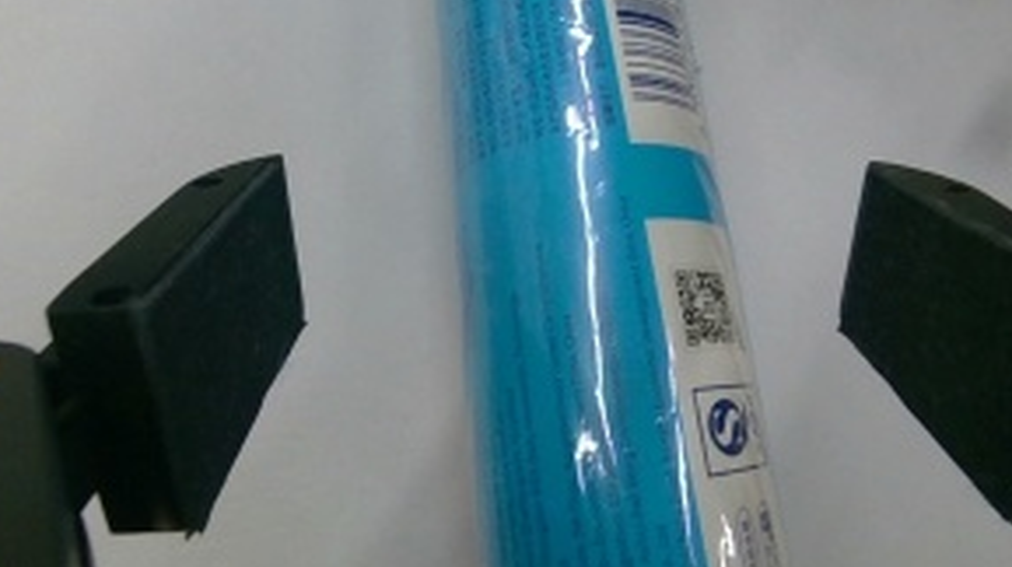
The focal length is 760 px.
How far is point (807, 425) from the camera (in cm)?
18.6
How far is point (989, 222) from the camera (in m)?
0.08
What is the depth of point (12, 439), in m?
0.06
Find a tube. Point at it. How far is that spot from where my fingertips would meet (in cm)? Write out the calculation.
Where the fingertips would meet: pixel (555, 191), depth ~ 10.8 cm
Tube: pixel (593, 239), depth ~ 13.9 cm
Forward = object depth - fingertip depth = 13.9 - 10.8 = 3.1 cm
Right of the fingertips ~ 0.8 cm
Down from the fingertips ~ 0.7 cm
Distance = sqrt(forward**2 + right**2 + down**2) = sqrt(3.1**2 + 0.8**2 + 0.7**2) = 3.3 cm
